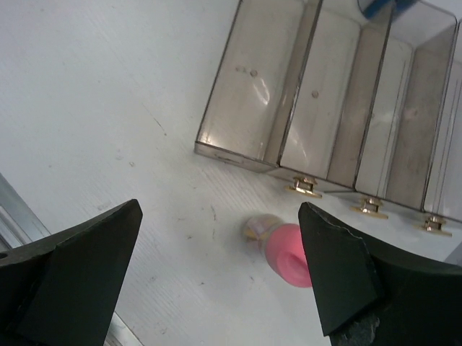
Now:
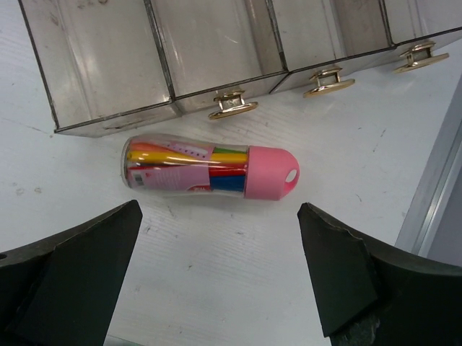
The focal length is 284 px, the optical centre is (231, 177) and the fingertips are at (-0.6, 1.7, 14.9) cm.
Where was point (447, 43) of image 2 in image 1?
[453, 227]
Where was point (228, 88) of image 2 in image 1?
[310, 177]
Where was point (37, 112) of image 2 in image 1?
[167, 114]
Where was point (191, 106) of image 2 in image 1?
[275, 172]
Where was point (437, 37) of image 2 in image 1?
[449, 220]
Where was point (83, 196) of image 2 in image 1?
[159, 186]
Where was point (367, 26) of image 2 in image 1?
[410, 188]
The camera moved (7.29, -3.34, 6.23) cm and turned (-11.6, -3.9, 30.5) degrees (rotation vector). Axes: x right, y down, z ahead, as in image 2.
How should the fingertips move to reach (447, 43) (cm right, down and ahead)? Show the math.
Match in image 1: (453, 227)
Lens distortion: small, but the shift is too small to rely on once the turn is undone
Estimated depth: about 23.2 cm
Right of the camera: about 17.9 cm
Down from the camera: about -11.1 cm
Offset = (right, down, depth) - fingertips = (17.9, -11.1, 23.2) - (-0.6, 1.7, 14.9) = (18.5, -12.8, 8.3) cm
Between the fingers? no
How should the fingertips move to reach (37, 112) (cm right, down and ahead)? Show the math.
Match in image 1: (167, 114)
Lens distortion: small
With the camera's turn undone = (167, 114) rotated by (11.6, 3.9, -30.5) degrees = (144, 93)
Shift in x = 144 - 37 = 107 px
Pixels from centre = 144 - 231 = -87 px
Depth = (focal length * move right - pixels from centre * move ahead) / shift = (284 * 7.29 - (-87) * 6.23) / 107 = (2070.36 - (-542.01)) / 107 = 2612.37 / 107 = 24.4 cm
Right of the camera: about -16.9 cm
Down from the camera: about -5.6 cm
Offset = (right, down, depth) - fingertips = (-16.9, -5.6, 24.4) - (-0.6, 1.7, 14.9) = (-16.3, -7.3, 9.5) cm
Between the fingers? no
